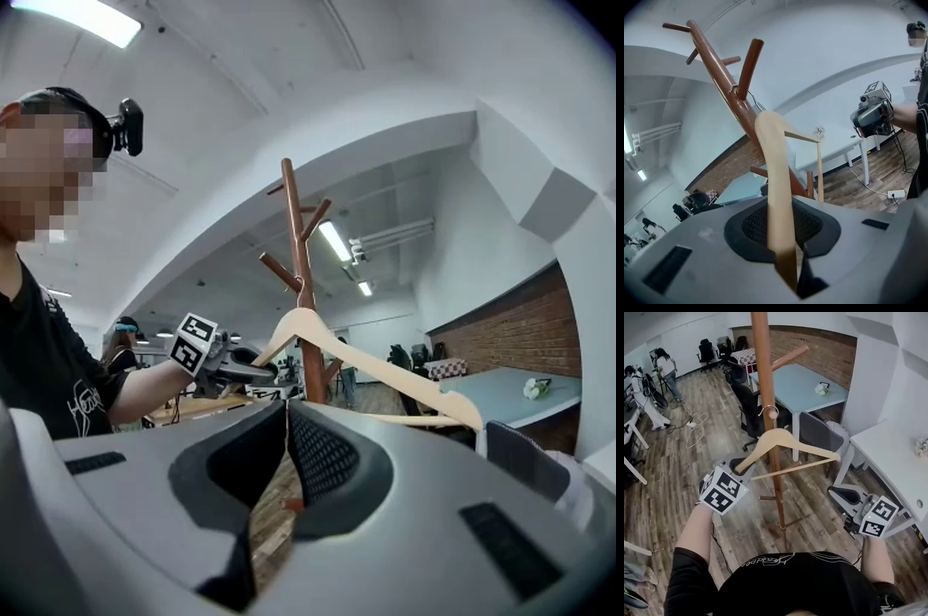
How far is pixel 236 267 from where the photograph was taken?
3532mm

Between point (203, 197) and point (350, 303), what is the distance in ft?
17.005

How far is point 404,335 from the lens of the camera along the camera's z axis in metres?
5.361

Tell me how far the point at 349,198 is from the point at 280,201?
1.654m

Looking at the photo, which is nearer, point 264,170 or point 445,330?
point 264,170

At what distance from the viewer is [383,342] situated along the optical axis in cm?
554.0

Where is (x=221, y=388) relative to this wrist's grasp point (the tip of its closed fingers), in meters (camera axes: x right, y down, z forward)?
(-0.156, 0.115, 0.224)

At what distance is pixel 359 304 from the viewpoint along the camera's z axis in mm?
5811

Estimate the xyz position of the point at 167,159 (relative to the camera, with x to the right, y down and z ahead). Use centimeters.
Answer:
(-162.7, -179.9, 142.9)

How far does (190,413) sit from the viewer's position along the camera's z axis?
127.1cm

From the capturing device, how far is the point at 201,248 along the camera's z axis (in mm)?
1344

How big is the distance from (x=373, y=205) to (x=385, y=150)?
190.8cm

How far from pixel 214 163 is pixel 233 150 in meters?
0.296

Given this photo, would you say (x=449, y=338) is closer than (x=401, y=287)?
Yes

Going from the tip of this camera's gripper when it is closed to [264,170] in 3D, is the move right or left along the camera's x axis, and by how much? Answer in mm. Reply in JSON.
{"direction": "left", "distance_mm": 253}

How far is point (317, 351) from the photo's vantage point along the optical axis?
31.2 centimetres

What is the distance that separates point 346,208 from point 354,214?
13.01 inches

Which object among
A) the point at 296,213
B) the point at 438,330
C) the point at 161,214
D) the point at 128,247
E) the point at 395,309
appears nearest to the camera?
the point at 296,213

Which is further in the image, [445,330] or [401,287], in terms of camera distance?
[401,287]

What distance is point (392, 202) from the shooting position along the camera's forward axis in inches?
94.07

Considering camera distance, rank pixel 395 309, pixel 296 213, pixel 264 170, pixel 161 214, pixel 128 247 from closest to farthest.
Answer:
pixel 296 213 → pixel 264 170 → pixel 161 214 → pixel 128 247 → pixel 395 309

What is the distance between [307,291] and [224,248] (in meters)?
3.138

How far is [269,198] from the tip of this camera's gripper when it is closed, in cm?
120.0

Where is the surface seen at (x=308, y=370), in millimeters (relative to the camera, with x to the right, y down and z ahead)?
(2, 108, 302)

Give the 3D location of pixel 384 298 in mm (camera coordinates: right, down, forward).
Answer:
(2423, -322, 5595)

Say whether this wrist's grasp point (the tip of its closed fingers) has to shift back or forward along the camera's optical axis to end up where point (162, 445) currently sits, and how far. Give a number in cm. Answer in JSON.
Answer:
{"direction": "back", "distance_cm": 4.8}

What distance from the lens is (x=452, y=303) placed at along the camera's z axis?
252.6 centimetres
